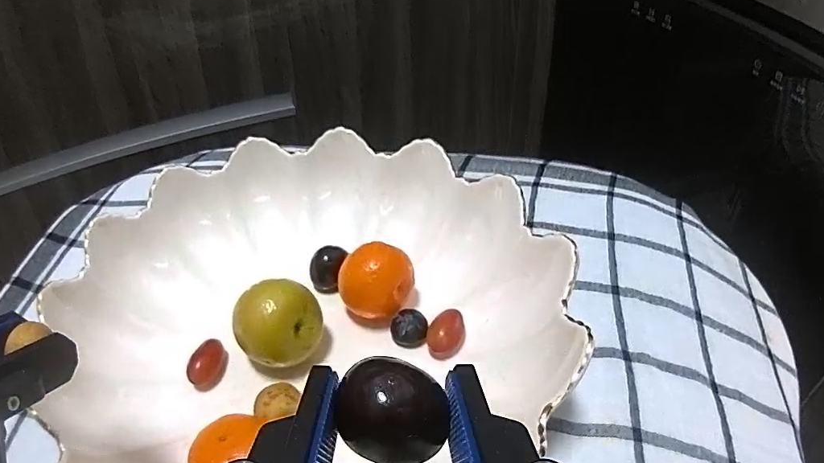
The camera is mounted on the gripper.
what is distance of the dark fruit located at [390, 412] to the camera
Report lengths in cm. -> 10.6 centimeters
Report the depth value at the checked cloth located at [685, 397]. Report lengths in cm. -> 23.8 centimeters
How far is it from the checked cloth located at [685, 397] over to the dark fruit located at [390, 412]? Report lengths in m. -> 0.219 meters
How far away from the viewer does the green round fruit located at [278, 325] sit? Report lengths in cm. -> 24.4 centimeters
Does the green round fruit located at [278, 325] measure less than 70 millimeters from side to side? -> yep
